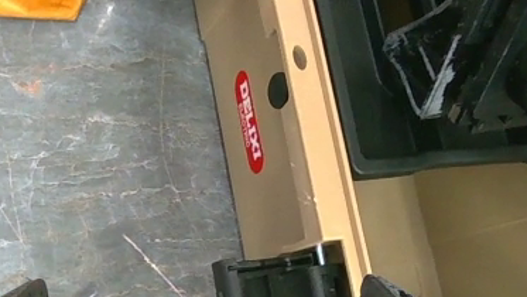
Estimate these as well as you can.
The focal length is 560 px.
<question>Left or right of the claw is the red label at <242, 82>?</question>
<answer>Hmm, right.</answer>
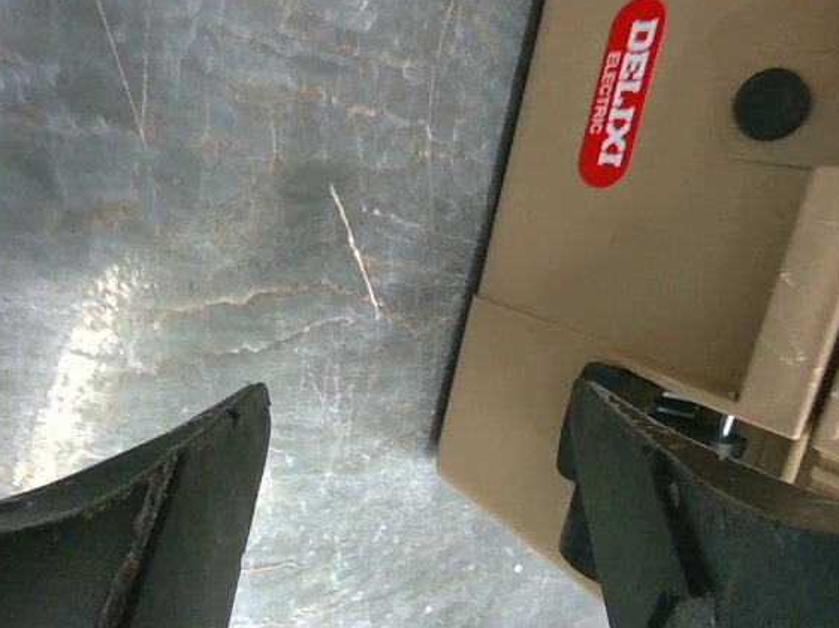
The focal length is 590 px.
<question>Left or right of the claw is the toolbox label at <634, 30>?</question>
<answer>Hmm, right.</answer>
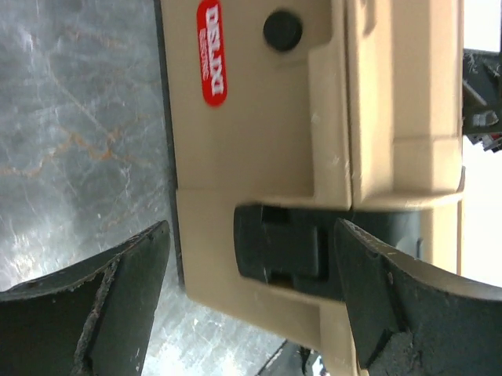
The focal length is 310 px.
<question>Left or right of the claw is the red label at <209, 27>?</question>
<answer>Hmm, left.</answer>
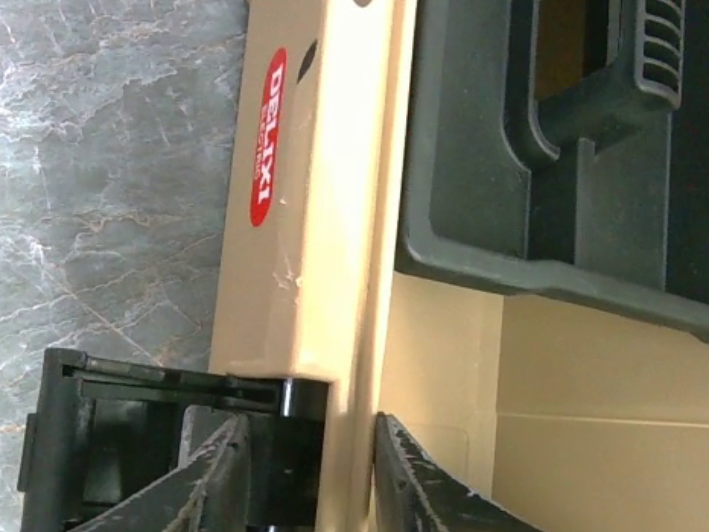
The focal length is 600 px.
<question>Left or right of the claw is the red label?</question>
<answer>Hmm, left.</answer>
